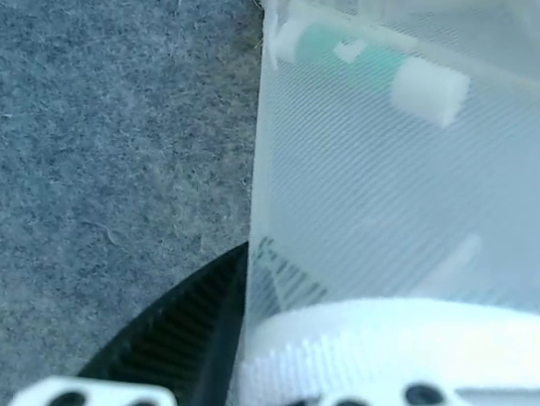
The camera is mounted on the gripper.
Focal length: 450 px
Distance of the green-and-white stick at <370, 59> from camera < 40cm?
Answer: Yes
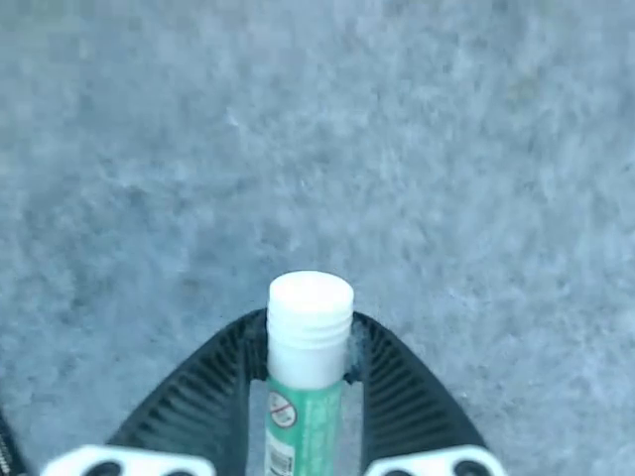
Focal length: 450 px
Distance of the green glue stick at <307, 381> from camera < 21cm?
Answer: Yes
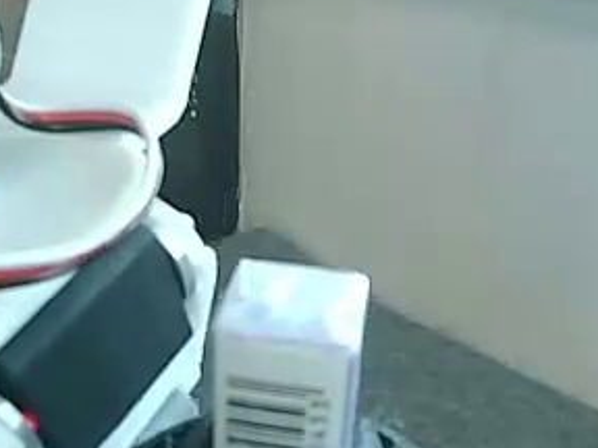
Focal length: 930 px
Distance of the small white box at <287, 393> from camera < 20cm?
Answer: Yes
